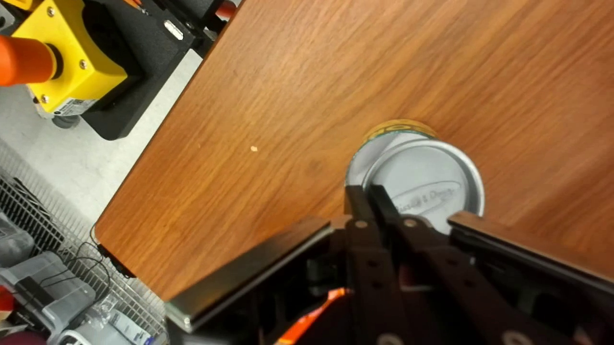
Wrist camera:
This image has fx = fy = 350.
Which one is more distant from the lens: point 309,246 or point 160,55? Point 160,55.
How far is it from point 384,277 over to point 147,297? About 143.0 cm.
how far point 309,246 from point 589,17 About 21.8 cm.
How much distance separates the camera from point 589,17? About 20.3 cm.
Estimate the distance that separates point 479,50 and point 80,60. About 30.3 cm.
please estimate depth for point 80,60 About 28.9 cm.
